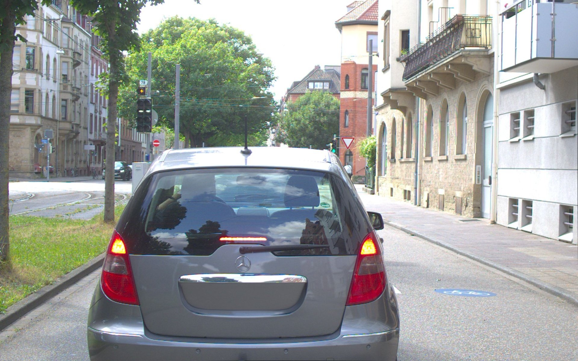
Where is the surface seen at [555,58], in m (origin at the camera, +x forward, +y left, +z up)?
(19.11, -4.98, 2.18)

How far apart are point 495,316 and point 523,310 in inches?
27.2

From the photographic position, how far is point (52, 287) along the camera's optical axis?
11685 millimetres

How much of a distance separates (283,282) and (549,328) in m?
5.30

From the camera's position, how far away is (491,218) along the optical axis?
28.8m

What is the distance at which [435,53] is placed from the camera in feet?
110

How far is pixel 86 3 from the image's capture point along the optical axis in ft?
69.2

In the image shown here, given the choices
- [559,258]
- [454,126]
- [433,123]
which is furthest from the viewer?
[433,123]

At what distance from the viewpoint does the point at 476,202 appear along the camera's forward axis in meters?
30.4

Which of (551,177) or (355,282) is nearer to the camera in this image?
(355,282)

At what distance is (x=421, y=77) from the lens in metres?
36.2

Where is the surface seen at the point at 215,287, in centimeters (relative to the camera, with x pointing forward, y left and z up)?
(546, 38, -58)

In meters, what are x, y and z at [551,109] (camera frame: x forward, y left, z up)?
(22.50, -5.76, 1.47)

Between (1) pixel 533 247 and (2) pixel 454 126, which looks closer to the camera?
(1) pixel 533 247

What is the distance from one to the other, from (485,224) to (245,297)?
2192 centimetres

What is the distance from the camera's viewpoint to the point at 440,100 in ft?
122

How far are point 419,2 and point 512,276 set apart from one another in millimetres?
27113

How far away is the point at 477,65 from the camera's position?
29531mm

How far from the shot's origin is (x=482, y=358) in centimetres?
832

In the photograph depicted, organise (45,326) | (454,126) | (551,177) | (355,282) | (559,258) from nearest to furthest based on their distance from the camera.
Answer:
(355,282)
(45,326)
(559,258)
(551,177)
(454,126)

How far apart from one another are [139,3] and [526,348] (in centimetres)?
1518

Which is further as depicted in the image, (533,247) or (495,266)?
(533,247)

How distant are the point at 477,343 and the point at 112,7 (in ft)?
43.8
